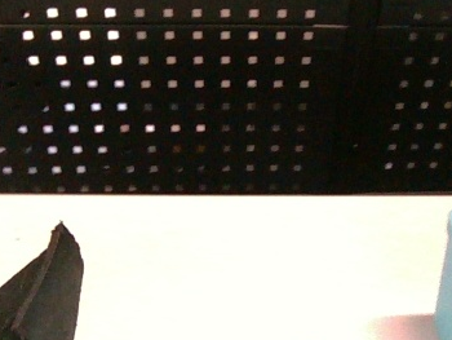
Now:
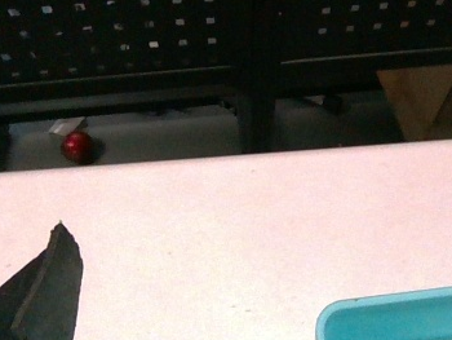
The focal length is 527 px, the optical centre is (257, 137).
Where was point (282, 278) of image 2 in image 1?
[400, 264]
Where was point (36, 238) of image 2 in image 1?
[200, 230]
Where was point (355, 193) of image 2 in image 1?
hidden
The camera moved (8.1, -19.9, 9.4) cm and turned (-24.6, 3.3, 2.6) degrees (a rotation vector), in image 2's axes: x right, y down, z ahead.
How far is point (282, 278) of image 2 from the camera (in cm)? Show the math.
Match in image 1: (400, 264)
Lens distortion: small
With the camera's turn undone = (400, 264) rotated by (24.6, -3.3, -2.6) degrees = (367, 28)
Disparity in y = 28 - 278 = -250 px
Pixels from centre = 28 - 137 = -109 px
Depth = (focal length * move down - pixels from centre * move ahead) / disparity = (527 * (-19.9) - (-109) * 9.4) / (-250) = (-10487.3 - (-1024.6)) / (-250) = -9462.7 / (-250) = 37.9 cm
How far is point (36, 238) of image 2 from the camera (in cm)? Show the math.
Match in image 1: (200, 230)
Lens distortion: small
With the camera's turn undone = (200, 230) rotated by (24.6, -3.3, -2.6) degrees = (167, 3)
Disparity in y = 3 - 238 = -235 px
Pixels from centre = 3 - 137 = -134 px
Depth = (focal length * move down - pixels from centre * move ahead) / disparity = (527 * (-19.9) - (-134) * 9.4) / (-235) = (-10487.3 - (-1259.6)) / (-235) = -9227.7 / (-235) = 39.3 cm
